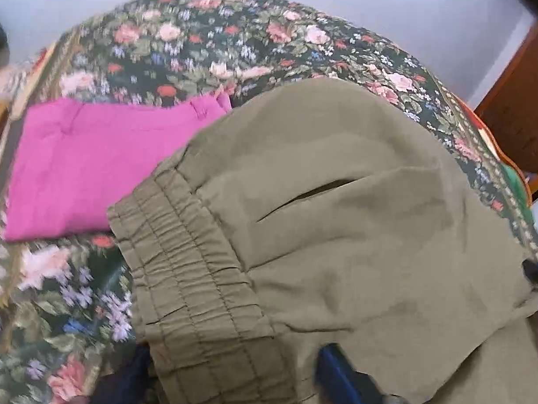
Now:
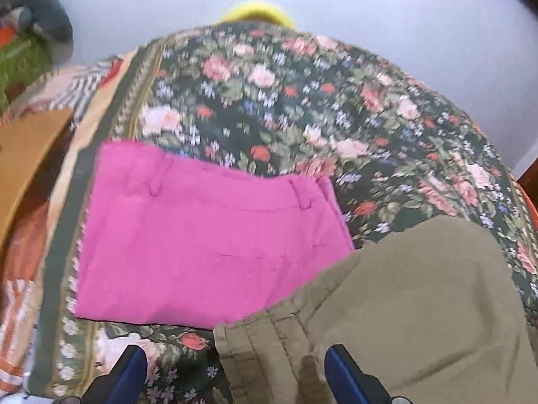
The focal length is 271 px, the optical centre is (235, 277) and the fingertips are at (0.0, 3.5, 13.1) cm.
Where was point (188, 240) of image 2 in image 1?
[95, 159]
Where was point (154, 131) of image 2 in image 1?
[71, 91]
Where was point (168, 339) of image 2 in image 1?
[80, 242]
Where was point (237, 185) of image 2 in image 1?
[141, 114]
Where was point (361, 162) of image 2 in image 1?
[257, 75]
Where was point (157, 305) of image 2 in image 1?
[68, 214]
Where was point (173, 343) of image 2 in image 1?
[84, 244]
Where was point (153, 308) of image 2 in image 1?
[65, 218]
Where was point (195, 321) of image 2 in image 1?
[106, 225]
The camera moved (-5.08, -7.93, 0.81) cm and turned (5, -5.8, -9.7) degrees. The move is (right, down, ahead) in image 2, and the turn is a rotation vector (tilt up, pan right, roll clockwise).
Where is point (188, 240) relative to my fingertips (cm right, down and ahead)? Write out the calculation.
In image 1: (95, 159)
Lens distortion: too large to triangulate
Depth ≈ 22.5 cm
Right of the camera ≈ -4.0 cm
Down from the camera ≈ -3.2 cm
From the fingertips = (right, down, depth) − fingertips = (-4.0, -3.2, 22.5) − (0.0, 3.5, 13.1) = (-4.0, -6.7, 9.4) cm
Would closing now pinch that exact spot? no
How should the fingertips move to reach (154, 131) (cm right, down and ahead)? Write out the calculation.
In image 1: (71, 91)
Lens distortion: too large to triangulate
Depth ≈ 26.3 cm
Right of the camera ≈ -9.1 cm
Down from the camera ≈ -16.3 cm
From the fingertips = (right, down, depth) − fingertips = (-9.1, -16.3, 26.3) − (0.0, 3.5, 13.1) = (-9.1, -19.8, 13.2) cm
Would closing now pinch that exact spot? no
